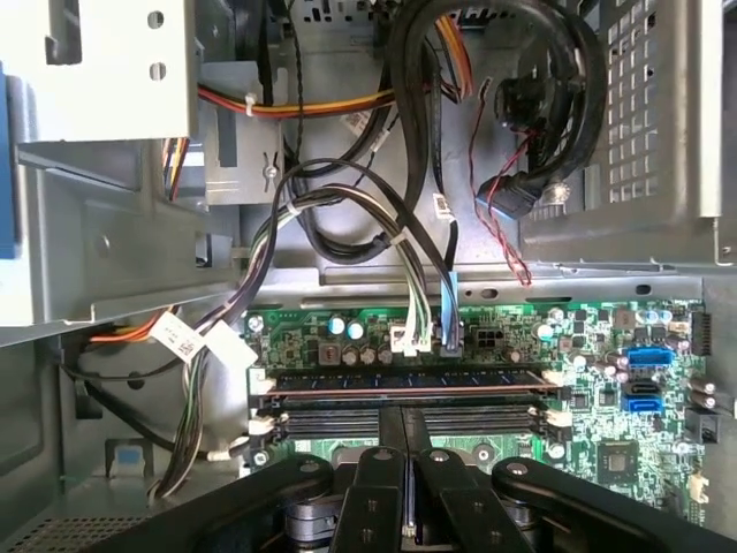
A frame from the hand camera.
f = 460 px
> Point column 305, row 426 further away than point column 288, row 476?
Yep.
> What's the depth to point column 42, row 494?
23.8 cm.
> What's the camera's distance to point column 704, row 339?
23.5 cm.
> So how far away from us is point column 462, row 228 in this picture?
25.1 cm.
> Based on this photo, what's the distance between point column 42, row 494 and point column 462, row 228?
26.6 cm.
